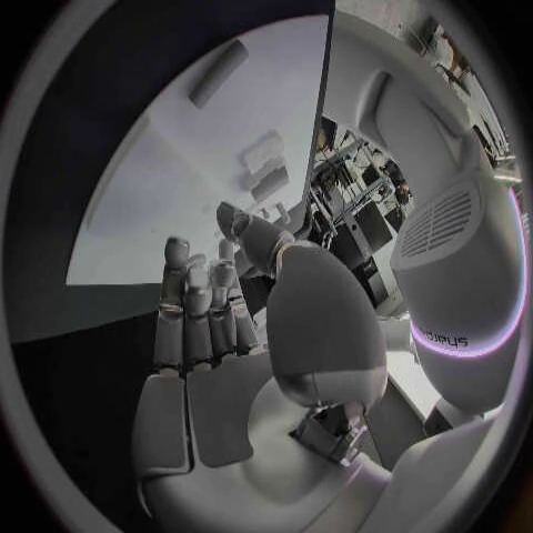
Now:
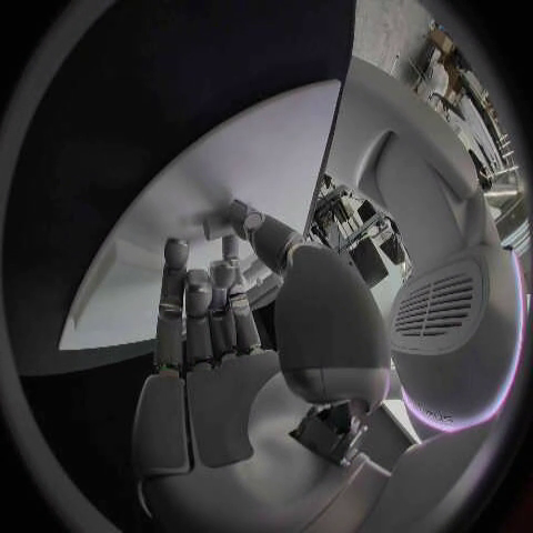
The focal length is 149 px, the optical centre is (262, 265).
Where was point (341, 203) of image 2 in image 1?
[344, 167]
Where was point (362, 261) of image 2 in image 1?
[366, 224]
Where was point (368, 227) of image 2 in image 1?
[372, 190]
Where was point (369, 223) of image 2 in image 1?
[373, 187]
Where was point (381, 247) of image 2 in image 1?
[385, 216]
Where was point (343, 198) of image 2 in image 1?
[347, 161]
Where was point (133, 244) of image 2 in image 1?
[159, 129]
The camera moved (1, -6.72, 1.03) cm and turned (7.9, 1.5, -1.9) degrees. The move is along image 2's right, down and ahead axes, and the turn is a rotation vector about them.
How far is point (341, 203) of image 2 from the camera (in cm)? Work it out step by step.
Same point in image 1: (344, 167)
Lens distortion: too large to triangulate
Estimated depth ≈ 114.8 cm
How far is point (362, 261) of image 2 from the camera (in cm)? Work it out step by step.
Same point in image 1: (366, 224)
Lens distortion: too large to triangulate
Estimated depth ≈ 109.3 cm
